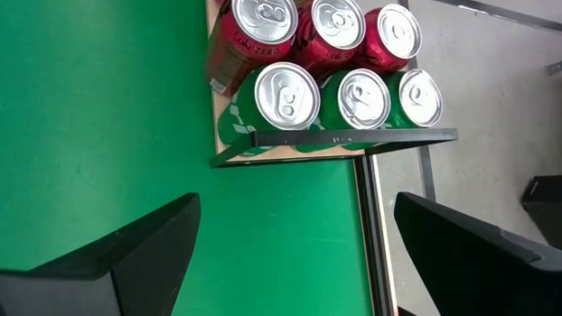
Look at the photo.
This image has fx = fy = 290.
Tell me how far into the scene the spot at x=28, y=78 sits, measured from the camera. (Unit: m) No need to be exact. 0.30 m
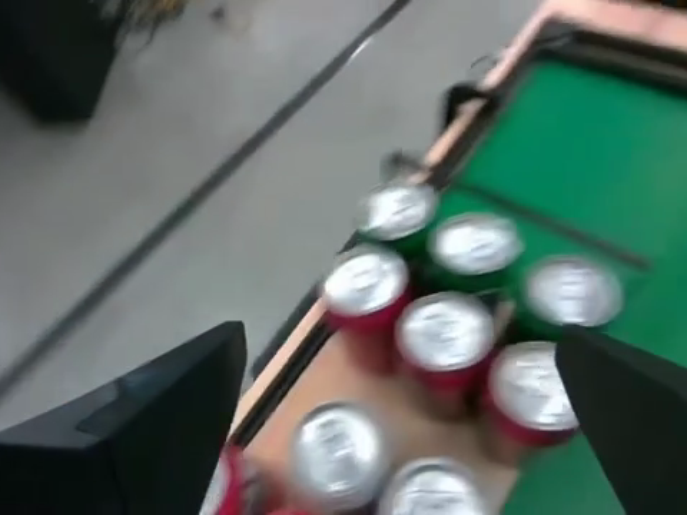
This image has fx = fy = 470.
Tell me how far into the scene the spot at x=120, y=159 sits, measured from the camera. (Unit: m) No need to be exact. 1.91 m
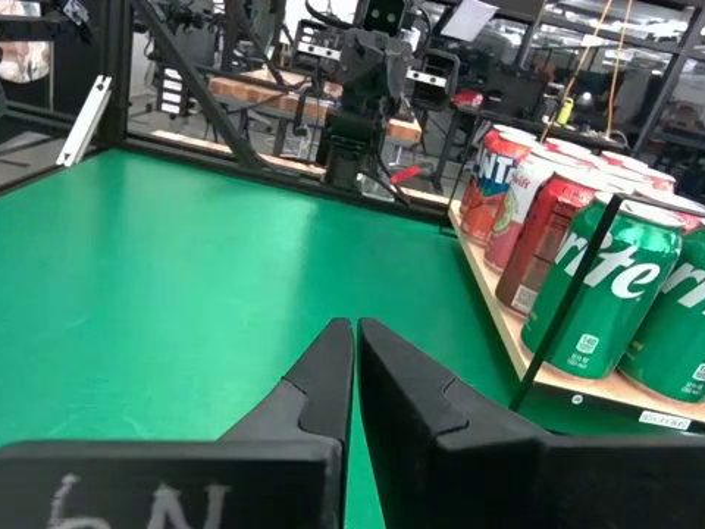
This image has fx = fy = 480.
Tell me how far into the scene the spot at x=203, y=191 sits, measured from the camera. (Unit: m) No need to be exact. 0.63 m
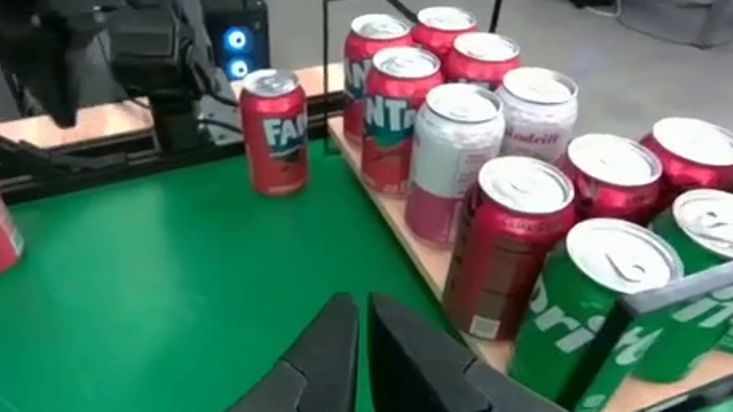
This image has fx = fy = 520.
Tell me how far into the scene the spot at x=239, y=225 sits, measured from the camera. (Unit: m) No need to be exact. 0.52 m
